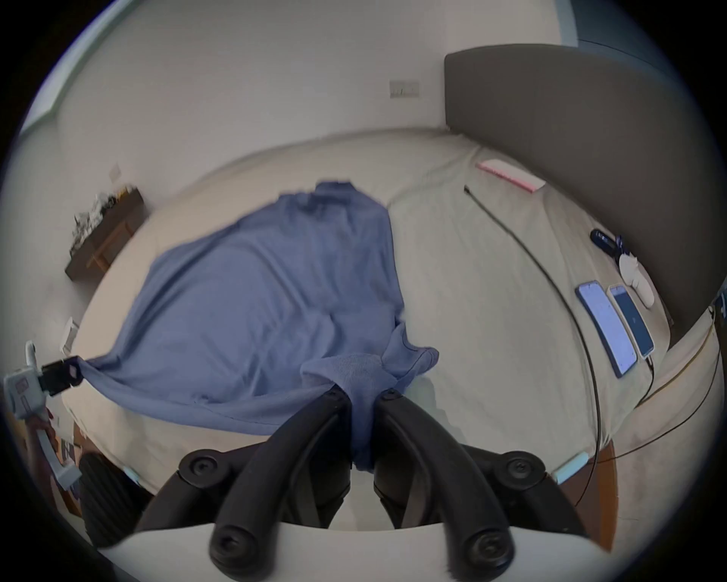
The z-distance from the camera to the surface at [252, 171] is 79 centimeters.
The distance from the surface at [489, 143] to the surface at [485, 394] is 101 centimeters.
Looking at the surface at [485, 394] and the surface at [479, 268], the one further back is the surface at [479, 268].
